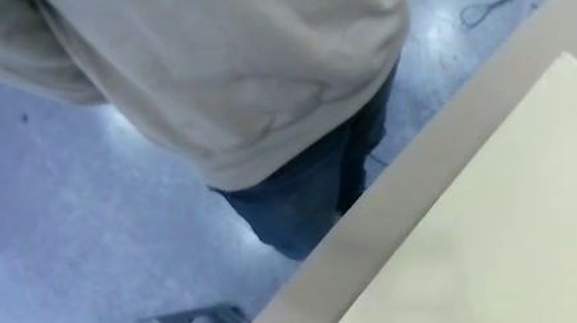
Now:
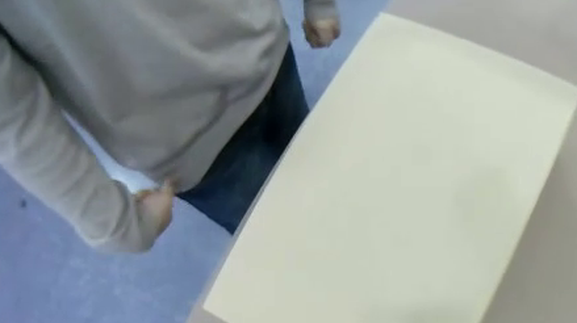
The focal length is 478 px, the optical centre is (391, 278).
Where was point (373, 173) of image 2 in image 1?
[522, 321]
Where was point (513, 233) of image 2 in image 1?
out of view
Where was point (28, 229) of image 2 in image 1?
[25, 147]
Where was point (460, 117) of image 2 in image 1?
out of view
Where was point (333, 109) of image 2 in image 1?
[477, 196]
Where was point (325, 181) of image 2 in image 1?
[448, 317]
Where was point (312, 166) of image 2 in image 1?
[431, 285]
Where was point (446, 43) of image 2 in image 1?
out of view
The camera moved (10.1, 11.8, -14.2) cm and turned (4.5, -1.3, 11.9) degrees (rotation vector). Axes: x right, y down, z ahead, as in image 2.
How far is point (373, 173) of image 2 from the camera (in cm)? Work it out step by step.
Match in image 1: (522, 321)
Lens distortion: small
Corrected for the turn = (522, 321) rotated by (-4.5, 1.3, -11.9) degrees = (545, 330)
Disparity in x = 545 − 373 = 172 px
Pixels from centre = 545 − 391 = 154 px
Depth = (focal length × move right − pixels from centre × move ahead) ÷ disparity = (478 × 10.1 − 154 × (-14.2)) ÷ 172 = (4827.8 − (-2186.8)) ÷ 172 = 7014.6 ÷ 172 = 40.8 cm
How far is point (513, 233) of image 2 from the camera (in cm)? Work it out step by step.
Match in image 1: out of view, so can't triangulate
Estimated depth ≈ 38.3 cm
